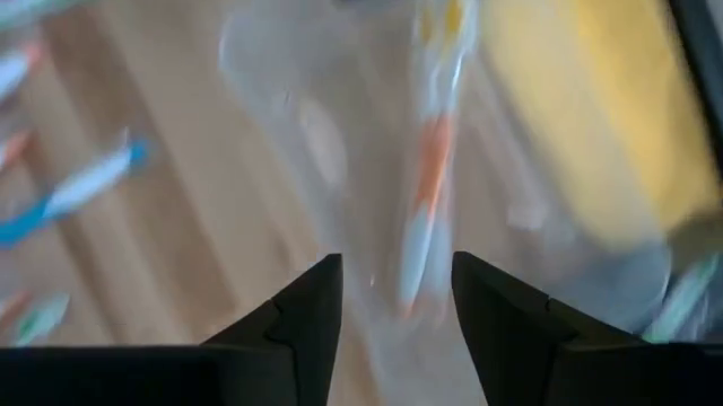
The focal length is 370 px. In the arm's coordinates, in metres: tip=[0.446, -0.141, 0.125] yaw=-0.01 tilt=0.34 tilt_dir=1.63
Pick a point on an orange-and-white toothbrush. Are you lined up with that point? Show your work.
Orange-and-white toothbrush: at (427, 214)
Spot straight below the gripper: (389, 227)
Gap right in the picture ≈ 0.024 m
Gap up in the picture ≈ 0.008 m
Picture right, in the arm's axes = (cos(yaw), sin(yaw)) = (cos(-0.01), sin(-0.01)) = (1.000, -0.010)
Picture up, in the arm's axes = (-sin(yaw), cos(yaw)) = (0.010, 1.000)
Move = gap right · picture right + gap up · picture up = 0.024 · (1.000, -0.010) + 0.008 · (0.010, 1.000) = (0.024, 0.008) m
Goal = tip + move = (0.446, -0.141) + (0.024, 0.008) = (0.470, -0.133) m
Distance to move = √(0.024² + 0.008²) = 0.025 m
Lined up (within 0.02 m)? 0.025 ≥ 0.02, so no
